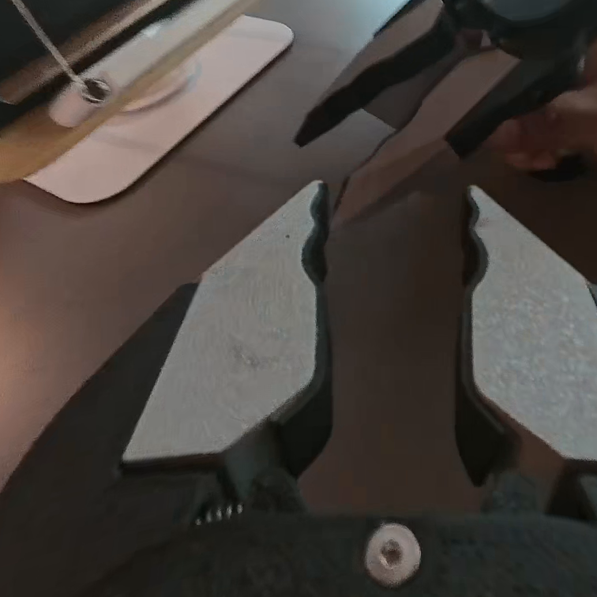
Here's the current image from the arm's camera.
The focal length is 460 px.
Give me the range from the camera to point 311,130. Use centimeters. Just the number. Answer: 23.3
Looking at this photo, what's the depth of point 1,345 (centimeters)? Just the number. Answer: 29.1
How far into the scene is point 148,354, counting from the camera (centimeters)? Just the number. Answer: 8.7
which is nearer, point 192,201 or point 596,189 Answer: point 596,189
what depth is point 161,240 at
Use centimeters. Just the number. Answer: 30.0
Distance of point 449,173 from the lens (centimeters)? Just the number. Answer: 26.6
